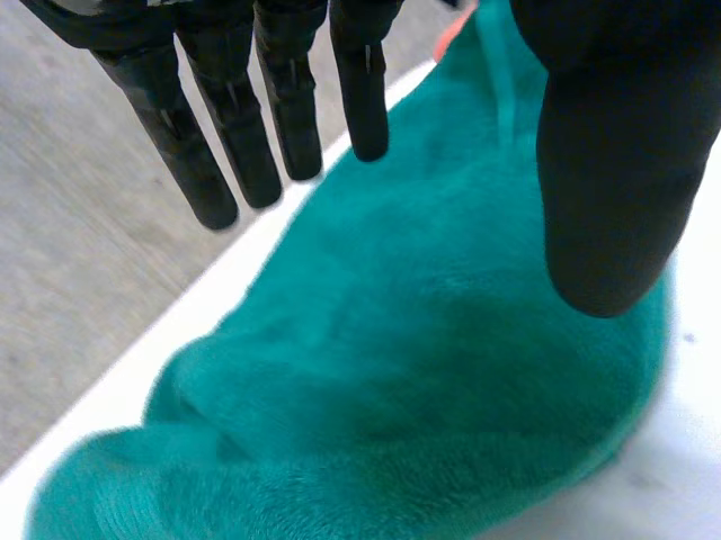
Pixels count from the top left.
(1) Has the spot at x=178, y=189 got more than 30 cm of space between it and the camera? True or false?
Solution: true
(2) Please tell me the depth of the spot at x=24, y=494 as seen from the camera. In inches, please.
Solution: about 18.6 in
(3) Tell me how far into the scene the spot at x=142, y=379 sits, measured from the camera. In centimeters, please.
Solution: about 50.3 cm
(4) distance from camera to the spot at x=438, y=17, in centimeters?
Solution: about 102.8 cm
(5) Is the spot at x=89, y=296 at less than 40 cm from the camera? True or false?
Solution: false
